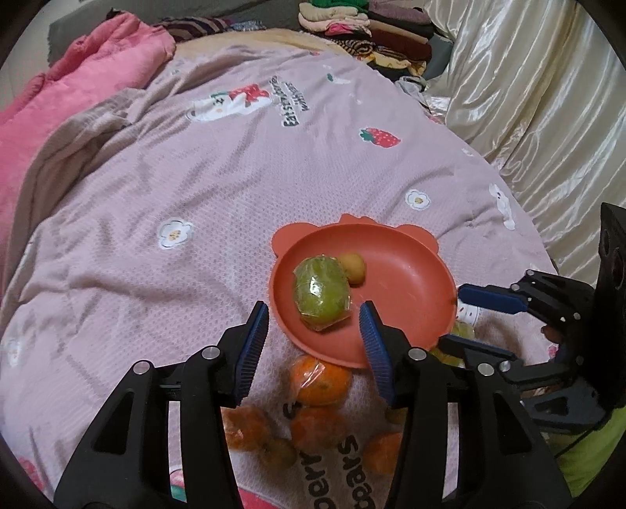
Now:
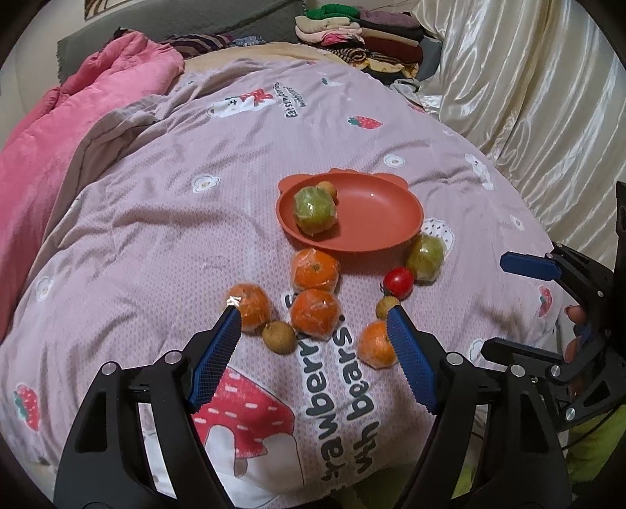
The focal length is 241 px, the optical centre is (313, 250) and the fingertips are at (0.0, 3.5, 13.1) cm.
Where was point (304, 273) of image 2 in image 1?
[309, 395]
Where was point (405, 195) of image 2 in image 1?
[435, 263]
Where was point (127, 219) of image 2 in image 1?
[83, 283]
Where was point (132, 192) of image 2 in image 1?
[87, 240]
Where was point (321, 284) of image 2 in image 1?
[329, 403]
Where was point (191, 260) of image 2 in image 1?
[162, 352]
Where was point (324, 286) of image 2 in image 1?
[332, 403]
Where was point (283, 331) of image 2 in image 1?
[282, 452]
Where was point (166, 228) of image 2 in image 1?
[129, 300]
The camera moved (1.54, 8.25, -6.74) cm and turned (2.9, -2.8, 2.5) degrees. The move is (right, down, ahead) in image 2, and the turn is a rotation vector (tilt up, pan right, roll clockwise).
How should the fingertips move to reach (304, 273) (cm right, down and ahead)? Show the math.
Same point in image 1: (309, 395)
Lens distortion: too large to triangulate
Estimated depth ≈ 20.2 cm
Right of the camera = (x − centre x) × depth / focal length = (304 − 313) × 20.2 / 241 = -0.8 cm
Down from the camera = (y − centre y) × depth / focal length = (273 − 250) × 20.2 / 241 = 1.9 cm
From the fingertips = (right, down, depth) − fingertips = (-0.8, 1.9, 20.2) − (0.0, 3.5, 13.1) = (-0.8, -1.6, 7.1) cm
Between the fingers? no
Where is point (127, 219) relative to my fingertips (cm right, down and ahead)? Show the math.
Same point in image 1: (83, 283)
Lens distortion: too large to triangulate
Estimated depth ≈ 21.9 cm
Right of the camera ≈ -21.7 cm
Down from the camera ≈ -3.6 cm
From the fingertips = (right, down, depth) − fingertips = (-21.7, -3.6, 21.9) − (0.0, 3.5, 13.1) = (-21.7, -7.1, 8.8) cm
Between the fingers? no
